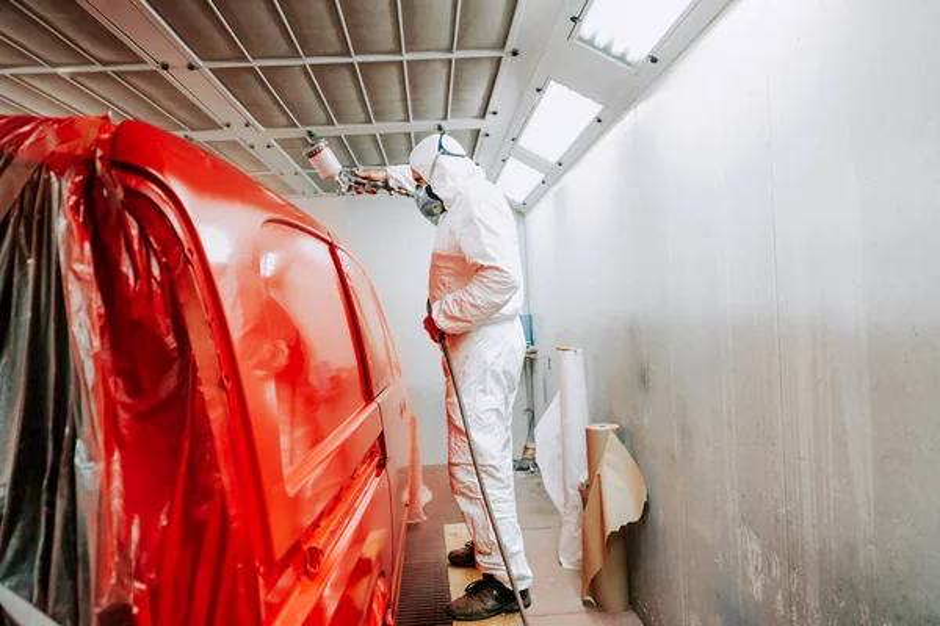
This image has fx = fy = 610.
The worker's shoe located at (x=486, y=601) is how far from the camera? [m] 2.1 m
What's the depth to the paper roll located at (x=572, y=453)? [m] 2.5 m
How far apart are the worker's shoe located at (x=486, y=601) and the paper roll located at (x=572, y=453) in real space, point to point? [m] 0.7 m
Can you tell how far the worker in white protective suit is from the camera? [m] 2.2 m
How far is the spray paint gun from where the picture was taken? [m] 2.8 m
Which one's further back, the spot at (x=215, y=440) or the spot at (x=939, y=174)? The spot at (x=939, y=174)
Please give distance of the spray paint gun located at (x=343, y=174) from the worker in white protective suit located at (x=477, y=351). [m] 1.2 m
